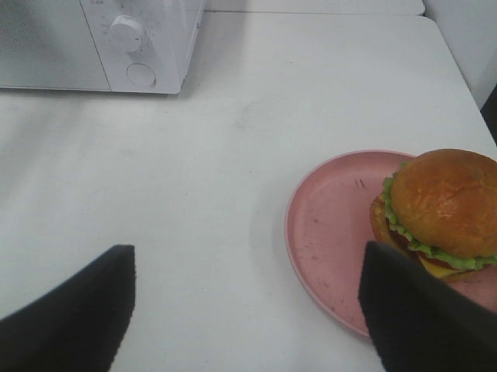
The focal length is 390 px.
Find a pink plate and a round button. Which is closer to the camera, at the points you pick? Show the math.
Pink plate: pixel (326, 239), depth ~ 39.7 cm
Round button: pixel (140, 75), depth ~ 49.4 cm
Depths: 39.7 < 49.4
Answer: pink plate
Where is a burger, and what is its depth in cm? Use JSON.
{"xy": [439, 213], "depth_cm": 31.1}
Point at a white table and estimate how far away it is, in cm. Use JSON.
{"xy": [233, 155], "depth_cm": 47.4}
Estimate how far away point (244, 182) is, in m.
0.448
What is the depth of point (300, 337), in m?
0.342
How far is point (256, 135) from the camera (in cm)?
49.5
